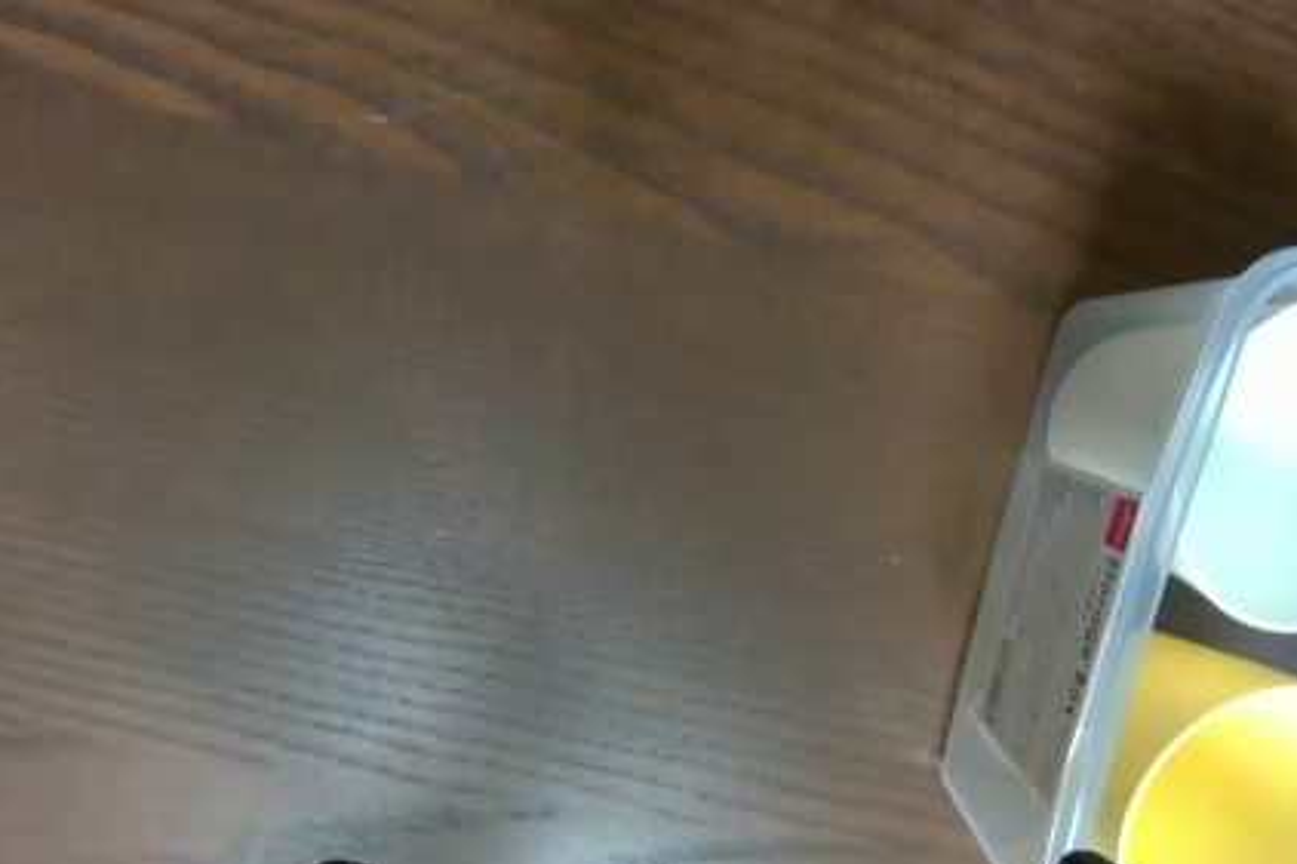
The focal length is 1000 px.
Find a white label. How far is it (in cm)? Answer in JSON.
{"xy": [1074, 539], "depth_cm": 25.8}
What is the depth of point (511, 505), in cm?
29.2
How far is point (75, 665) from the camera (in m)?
0.288
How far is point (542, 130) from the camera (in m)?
0.268
